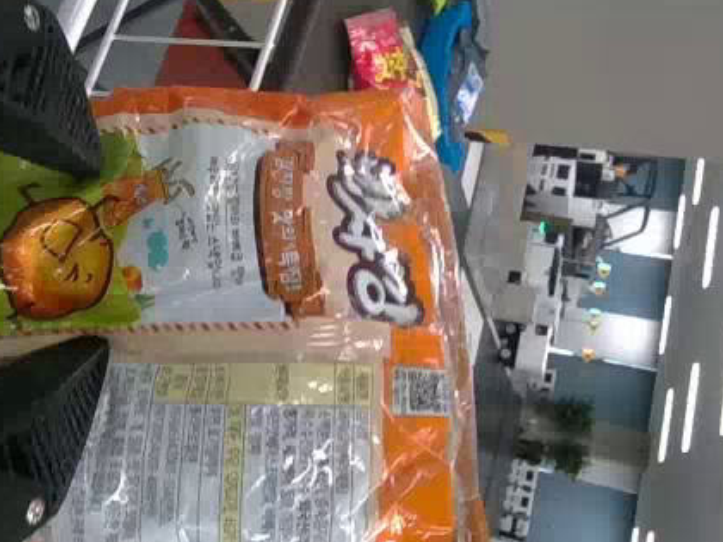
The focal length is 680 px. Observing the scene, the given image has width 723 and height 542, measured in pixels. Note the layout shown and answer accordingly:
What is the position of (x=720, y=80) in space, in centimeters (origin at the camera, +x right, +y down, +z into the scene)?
(88.7, -47.5, 168.8)

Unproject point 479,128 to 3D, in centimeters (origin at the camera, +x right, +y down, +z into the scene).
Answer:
(38.4, -47.0, 223.1)

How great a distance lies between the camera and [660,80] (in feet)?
5.750

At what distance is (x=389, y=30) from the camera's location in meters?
1.053

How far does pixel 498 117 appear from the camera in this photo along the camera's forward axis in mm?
2142

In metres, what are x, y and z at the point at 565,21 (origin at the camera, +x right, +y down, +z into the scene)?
(0.497, -0.613, 1.660)

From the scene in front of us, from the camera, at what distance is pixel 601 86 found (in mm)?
1845

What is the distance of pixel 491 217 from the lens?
660.9cm

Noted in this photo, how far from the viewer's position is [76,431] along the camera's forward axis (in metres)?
0.165

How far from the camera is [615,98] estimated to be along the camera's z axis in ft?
6.156

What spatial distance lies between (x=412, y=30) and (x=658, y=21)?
65.8 cm

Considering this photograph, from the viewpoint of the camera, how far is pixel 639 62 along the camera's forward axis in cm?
171.4

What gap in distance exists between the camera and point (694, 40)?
1.590 meters
